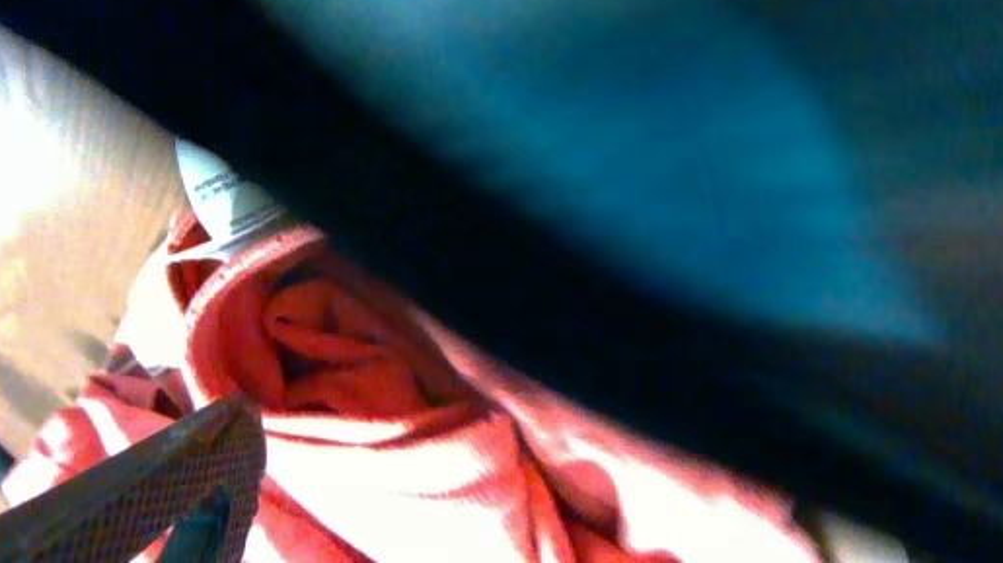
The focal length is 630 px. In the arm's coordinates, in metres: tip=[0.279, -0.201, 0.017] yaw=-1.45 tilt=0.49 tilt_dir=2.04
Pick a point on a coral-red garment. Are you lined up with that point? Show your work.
Coral-red garment: at (441, 464)
Spot straight below the gripper: (644, 308)
Gap right in the picture ≈ -0.035 m
Gap up in the picture ≈ -0.042 m
Picture right, in the arm's axes = (cos(yaw), sin(yaw)) = (cos(-1.45), sin(-1.45)) = (0.121, -0.993)
Picture up, in the arm's axes = (-sin(yaw), cos(yaw)) = (0.993, 0.121)
Move = gap right × picture right + gap up × picture up = -0.035 × (0.121, -0.993) + (-0.042) × (0.993, 0.121) = (-0.046, 0.030) m
Goal = tip + move = (0.279, -0.201) + (-0.046, 0.030) = (0.233, -0.171) m
Length of the move = √((-0.046)² + 0.030²) = 0.055 m
Lined up (within 0.02 m)? 0.055 ≥ 0.02, so no
